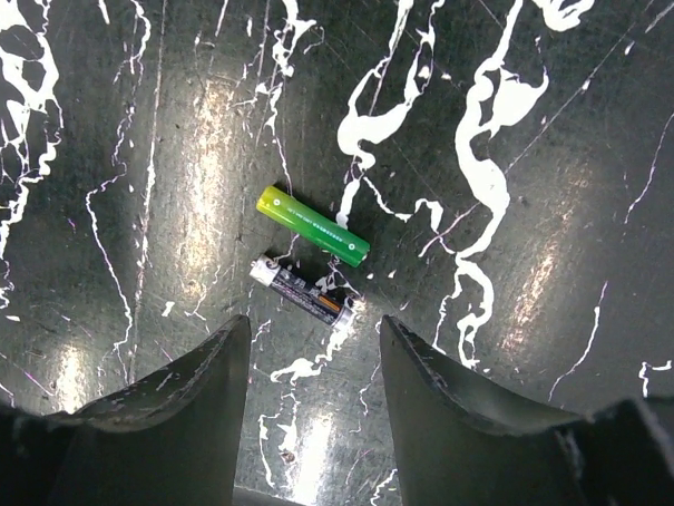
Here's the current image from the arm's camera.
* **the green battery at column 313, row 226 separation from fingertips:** 3.6 cm
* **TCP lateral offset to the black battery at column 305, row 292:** 0.4 cm left
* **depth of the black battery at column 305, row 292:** 16.7 cm
